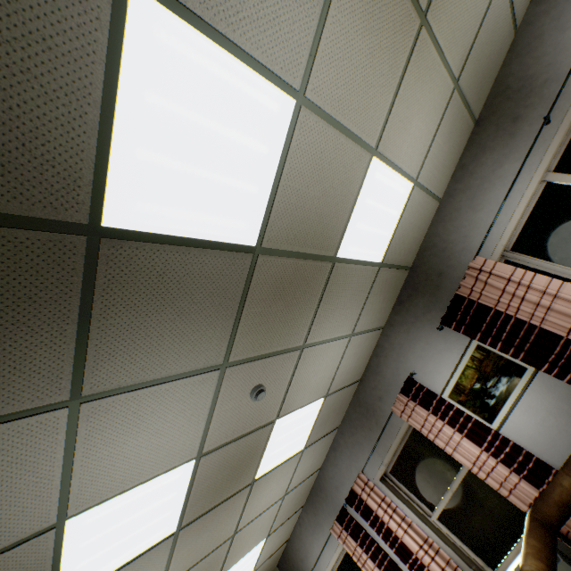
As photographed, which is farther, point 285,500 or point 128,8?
point 285,500

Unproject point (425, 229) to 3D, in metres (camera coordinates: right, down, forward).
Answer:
(1.96, -0.78, 4.00)

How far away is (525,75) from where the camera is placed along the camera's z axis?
3350 mm

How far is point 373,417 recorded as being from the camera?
4645 mm

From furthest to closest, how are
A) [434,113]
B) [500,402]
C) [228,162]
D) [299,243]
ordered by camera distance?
[500,402], [434,113], [299,243], [228,162]

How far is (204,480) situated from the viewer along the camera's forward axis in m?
2.85

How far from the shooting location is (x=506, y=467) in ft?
11.0

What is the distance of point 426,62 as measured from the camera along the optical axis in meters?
2.48

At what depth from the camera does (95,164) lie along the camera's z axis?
4.09ft

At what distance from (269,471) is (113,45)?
14.6 ft

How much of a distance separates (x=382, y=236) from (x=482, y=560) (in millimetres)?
4428

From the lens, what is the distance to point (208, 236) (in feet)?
5.75

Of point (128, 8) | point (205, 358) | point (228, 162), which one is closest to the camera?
point (128, 8)

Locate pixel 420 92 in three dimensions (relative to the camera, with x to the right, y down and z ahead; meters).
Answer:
(1.23, -1.76, 2.61)

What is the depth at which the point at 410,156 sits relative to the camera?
2949mm

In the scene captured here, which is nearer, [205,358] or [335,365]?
[205,358]

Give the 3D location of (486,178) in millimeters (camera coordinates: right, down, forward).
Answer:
(2539, -1346, 3604)

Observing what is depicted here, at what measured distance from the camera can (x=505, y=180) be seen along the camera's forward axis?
3.47 meters

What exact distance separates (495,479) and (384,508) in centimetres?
177

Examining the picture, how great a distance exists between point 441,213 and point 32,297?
14.4 ft

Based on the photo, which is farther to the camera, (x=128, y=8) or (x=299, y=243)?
(x=299, y=243)

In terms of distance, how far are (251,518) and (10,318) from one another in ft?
14.2

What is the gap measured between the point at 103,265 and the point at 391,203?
274 centimetres
